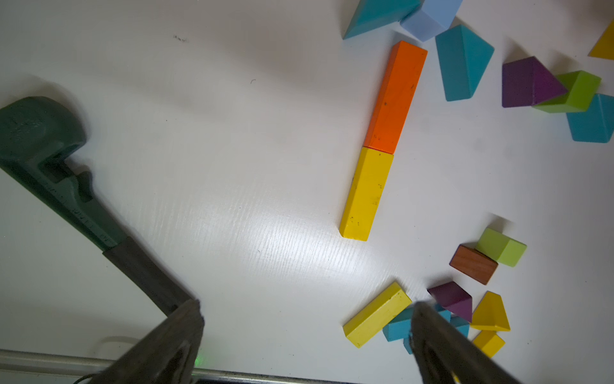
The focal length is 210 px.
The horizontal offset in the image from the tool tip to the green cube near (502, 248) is 229 millimetres right.
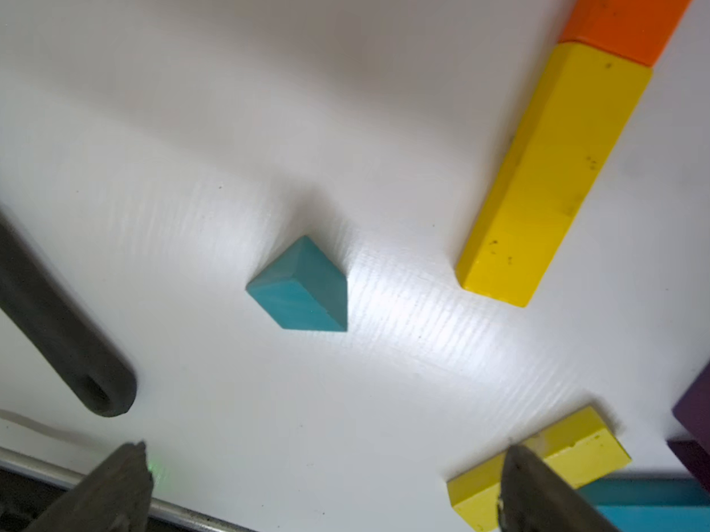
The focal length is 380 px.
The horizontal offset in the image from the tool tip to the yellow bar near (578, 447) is 124 millimetres right.
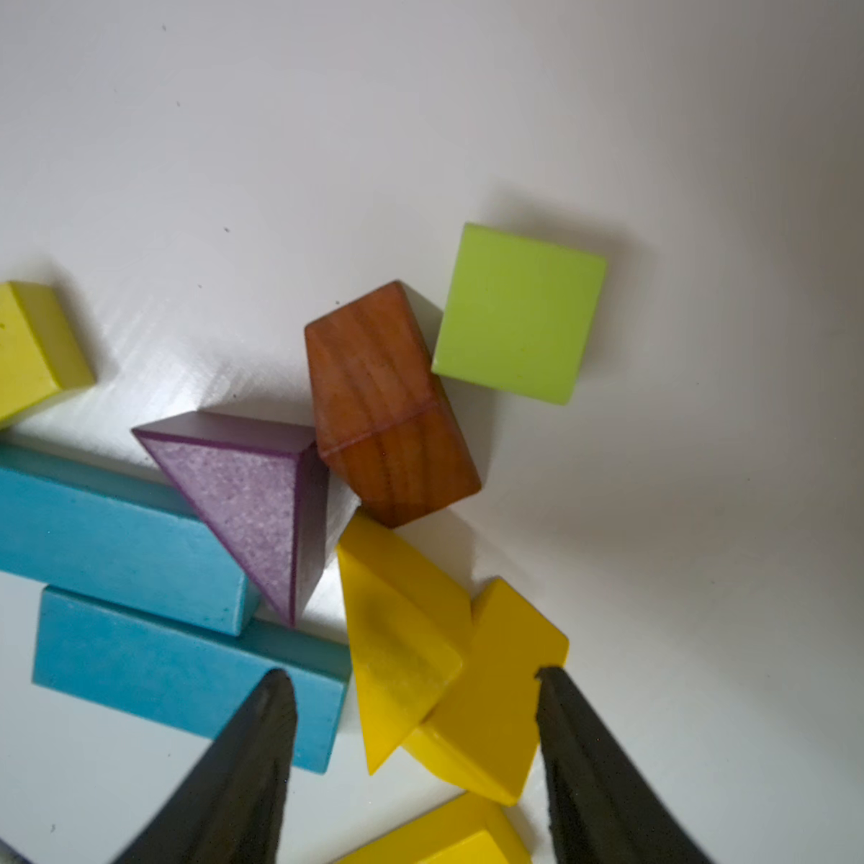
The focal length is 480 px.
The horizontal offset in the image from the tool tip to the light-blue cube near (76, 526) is 91 millimetres left.
